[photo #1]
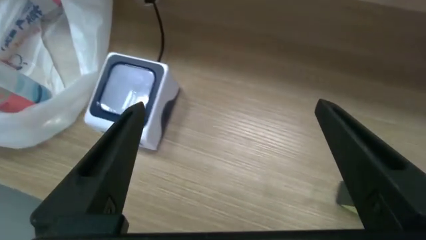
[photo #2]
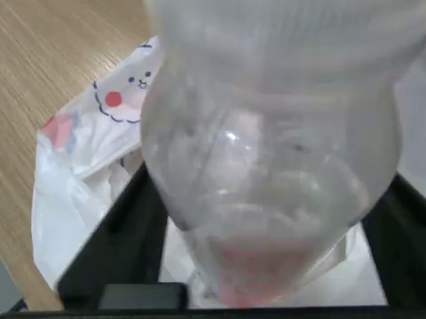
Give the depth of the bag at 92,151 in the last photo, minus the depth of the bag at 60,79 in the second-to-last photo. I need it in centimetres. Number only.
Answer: -17.2
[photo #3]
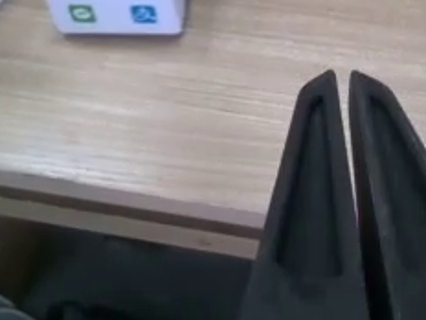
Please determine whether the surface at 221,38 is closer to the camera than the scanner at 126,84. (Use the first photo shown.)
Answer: Nope
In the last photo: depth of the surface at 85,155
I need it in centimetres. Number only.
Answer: 40.7
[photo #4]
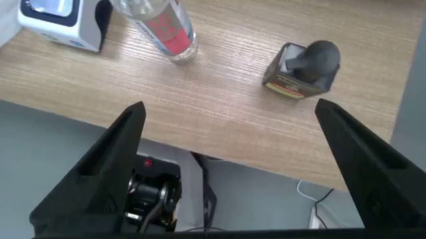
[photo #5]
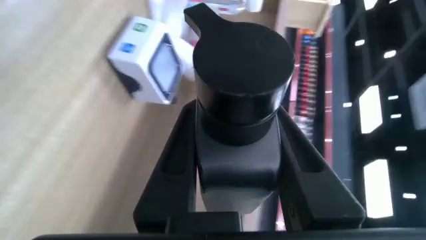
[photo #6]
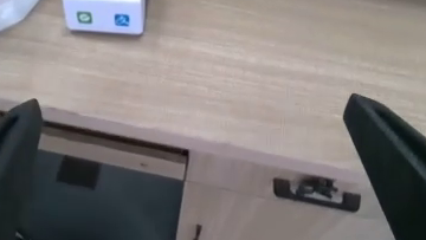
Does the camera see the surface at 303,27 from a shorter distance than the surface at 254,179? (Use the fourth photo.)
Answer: Yep
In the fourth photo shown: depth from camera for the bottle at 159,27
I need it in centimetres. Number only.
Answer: 20.9
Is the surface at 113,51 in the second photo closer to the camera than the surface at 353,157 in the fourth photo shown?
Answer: Nope
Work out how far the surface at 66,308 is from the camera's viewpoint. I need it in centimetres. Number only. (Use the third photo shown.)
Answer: 110.7
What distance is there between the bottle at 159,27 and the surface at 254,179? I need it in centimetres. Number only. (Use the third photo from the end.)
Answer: 99.0
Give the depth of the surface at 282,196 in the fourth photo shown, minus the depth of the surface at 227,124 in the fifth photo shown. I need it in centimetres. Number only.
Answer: 99.7
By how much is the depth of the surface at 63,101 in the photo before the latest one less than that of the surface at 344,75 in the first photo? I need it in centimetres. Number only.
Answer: 9.3
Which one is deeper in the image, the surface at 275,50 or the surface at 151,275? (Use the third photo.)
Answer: surface at 151,275
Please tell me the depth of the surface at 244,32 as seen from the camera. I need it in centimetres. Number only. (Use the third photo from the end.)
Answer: 32.8
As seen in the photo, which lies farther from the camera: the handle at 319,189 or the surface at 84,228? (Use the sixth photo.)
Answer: surface at 84,228
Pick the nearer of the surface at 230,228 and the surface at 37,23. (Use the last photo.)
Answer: surface at 37,23
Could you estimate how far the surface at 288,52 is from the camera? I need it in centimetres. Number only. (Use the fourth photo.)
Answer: 22.1
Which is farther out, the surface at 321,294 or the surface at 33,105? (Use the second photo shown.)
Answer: surface at 33,105
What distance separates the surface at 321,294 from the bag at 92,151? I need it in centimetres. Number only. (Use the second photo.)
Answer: 15.6
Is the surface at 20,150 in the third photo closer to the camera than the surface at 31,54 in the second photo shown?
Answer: Nope
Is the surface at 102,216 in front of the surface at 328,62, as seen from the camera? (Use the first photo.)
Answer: Yep
